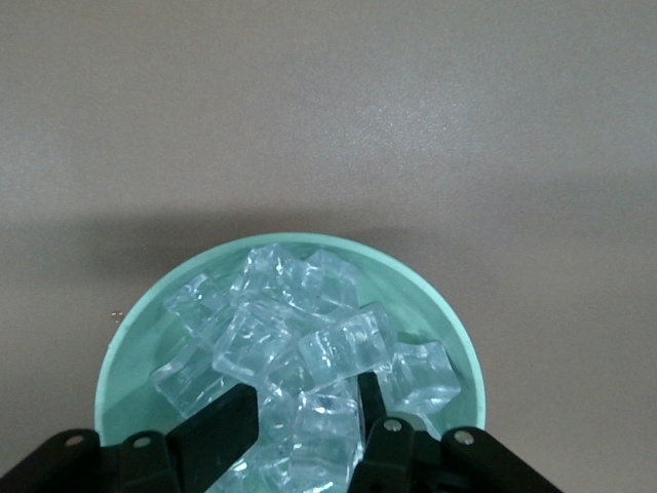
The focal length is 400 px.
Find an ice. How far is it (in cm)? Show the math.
Position in the image: (421, 384)
Opposite edges: (417, 346), (419, 414)
Size in pixels = sqrt((419 - 417)^2 + (414 - 346)^2) = 68 px
Real size: about 2.7 cm
Distance from the camera = focal length * real size / size in pixels = 400 * 2.7 / 68 = 15.9 cm
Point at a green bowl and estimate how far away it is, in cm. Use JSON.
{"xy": [149, 336], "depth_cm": 14.5}
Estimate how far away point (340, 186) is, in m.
0.177
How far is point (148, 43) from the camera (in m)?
0.164
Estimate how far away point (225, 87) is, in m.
0.168
